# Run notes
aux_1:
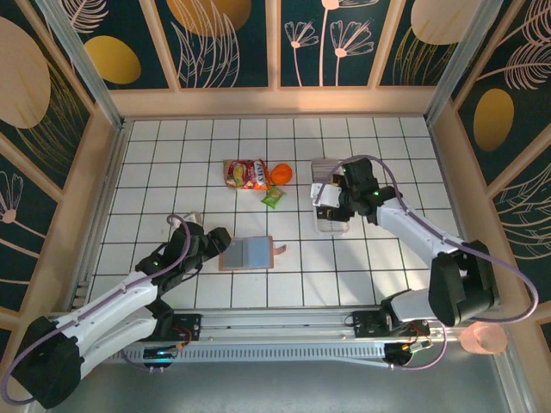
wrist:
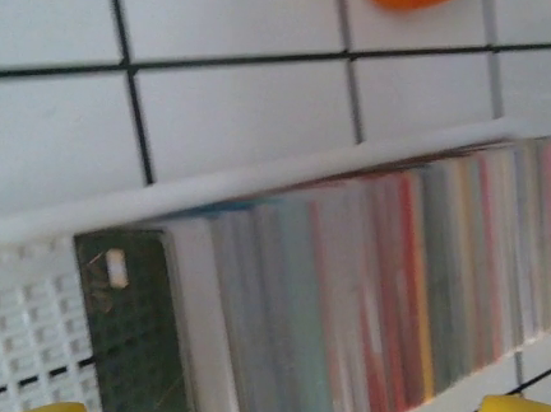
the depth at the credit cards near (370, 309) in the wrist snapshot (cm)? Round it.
16 cm
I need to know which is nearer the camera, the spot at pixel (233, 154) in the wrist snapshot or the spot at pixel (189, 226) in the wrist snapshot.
the spot at pixel (189, 226) in the wrist snapshot
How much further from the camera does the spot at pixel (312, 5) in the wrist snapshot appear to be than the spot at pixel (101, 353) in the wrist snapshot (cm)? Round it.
6 cm
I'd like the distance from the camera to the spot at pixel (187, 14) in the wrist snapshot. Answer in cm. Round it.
19 cm
